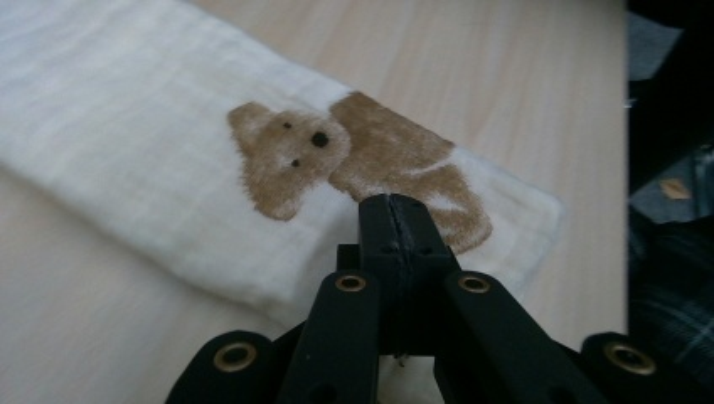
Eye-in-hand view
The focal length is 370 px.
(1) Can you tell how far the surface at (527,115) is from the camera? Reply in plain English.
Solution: 6.0 inches or so.
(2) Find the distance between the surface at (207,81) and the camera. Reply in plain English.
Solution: Close to 5.1 inches.
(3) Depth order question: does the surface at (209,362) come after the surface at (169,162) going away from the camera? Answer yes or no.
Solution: no
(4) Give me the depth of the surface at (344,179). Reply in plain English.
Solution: Depth: 4.6 inches.
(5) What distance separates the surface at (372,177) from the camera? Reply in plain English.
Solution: The surface at (372,177) sits about 4.3 inches away.
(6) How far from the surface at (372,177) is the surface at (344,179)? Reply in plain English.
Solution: Somewhere around 0.5 inches.
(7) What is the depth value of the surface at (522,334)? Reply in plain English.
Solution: It's 2.3 inches away.
